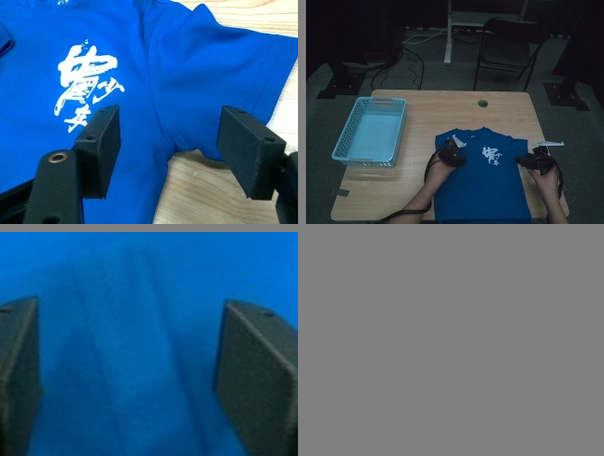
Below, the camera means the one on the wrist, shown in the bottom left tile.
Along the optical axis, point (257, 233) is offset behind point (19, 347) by 58 mm.
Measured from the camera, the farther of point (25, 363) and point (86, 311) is point (86, 311).
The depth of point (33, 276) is 127 mm.
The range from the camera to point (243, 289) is 121 mm.
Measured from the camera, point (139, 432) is 115 mm away.
